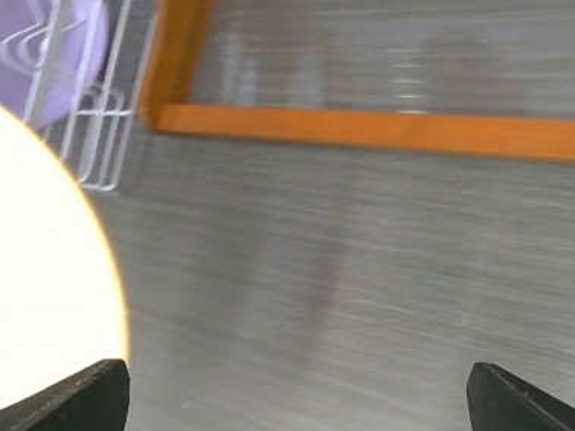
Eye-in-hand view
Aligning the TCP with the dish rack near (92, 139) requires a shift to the left.
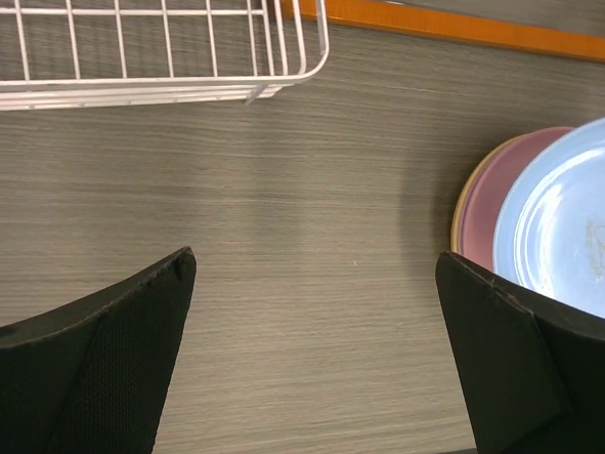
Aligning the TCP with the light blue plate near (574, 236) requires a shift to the right.
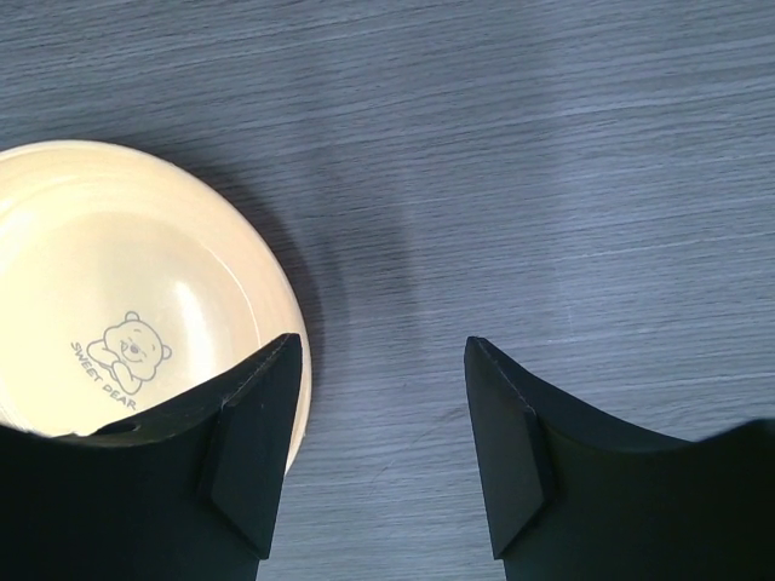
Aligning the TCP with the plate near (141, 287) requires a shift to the left.
